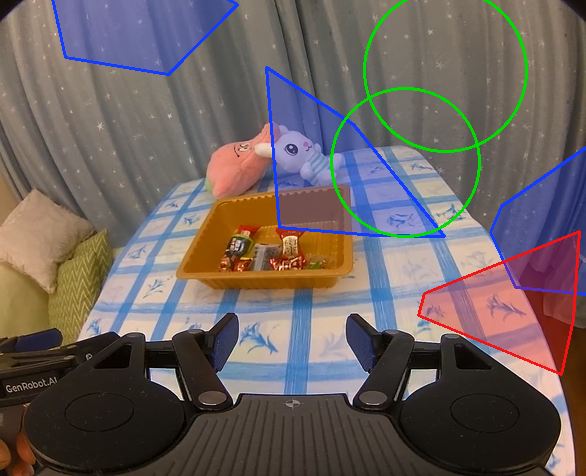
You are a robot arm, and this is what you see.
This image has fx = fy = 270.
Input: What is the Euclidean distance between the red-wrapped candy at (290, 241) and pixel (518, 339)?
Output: 38.1 centimeters
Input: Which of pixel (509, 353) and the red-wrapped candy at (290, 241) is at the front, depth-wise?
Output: pixel (509, 353)
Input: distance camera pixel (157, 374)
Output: 31.6 centimeters
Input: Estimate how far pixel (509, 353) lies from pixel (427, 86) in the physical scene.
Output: 78.4 centimeters
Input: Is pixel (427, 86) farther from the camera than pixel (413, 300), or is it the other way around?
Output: pixel (427, 86)
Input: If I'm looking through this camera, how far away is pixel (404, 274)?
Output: 39.7 centimeters
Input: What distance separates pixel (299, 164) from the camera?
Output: 58.9 centimeters
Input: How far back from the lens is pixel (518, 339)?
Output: 25.6 centimeters
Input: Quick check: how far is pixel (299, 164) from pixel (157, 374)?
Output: 49.5 centimeters
